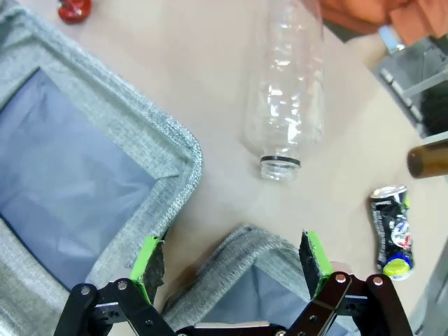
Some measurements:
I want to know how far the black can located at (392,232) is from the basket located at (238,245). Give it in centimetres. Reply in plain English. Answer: The black can located at (392,232) and the basket located at (238,245) sit about 22.5 cm from each other.
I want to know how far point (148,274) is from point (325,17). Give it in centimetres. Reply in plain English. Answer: Point (148,274) and point (325,17) sit about 47.4 cm from each other.
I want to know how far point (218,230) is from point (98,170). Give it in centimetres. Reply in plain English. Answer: Point (218,230) and point (98,170) sit about 14.5 cm from each other.
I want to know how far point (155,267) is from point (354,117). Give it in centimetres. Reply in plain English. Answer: Point (155,267) and point (354,117) sit about 33.0 cm from each other.
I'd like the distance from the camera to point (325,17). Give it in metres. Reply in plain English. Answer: The z-distance from the camera to point (325,17) is 0.373 m.
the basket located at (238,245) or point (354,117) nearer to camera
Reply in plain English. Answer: Checking the basket located at (238,245) against point (354,117), the one with less depth is the basket located at (238,245).
